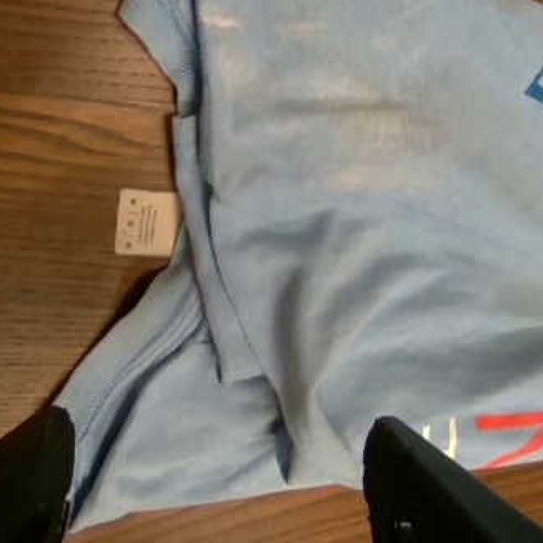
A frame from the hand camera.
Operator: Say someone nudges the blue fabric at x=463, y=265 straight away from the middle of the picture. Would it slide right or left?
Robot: right
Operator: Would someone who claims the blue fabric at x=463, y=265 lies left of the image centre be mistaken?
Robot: yes
